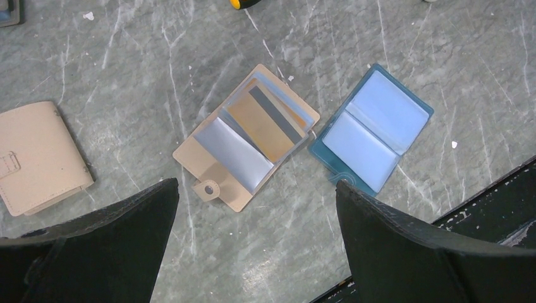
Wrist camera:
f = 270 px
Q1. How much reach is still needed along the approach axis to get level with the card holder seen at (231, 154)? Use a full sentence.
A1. The along-axis distance from the fingertips to the card holder seen at (231, 154) works out to 12.4 cm.

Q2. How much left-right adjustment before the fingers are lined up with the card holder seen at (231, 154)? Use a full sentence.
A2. The lateral move that lines the hand up with the card holder seen at (231, 154) is 3.8 cm to the left.

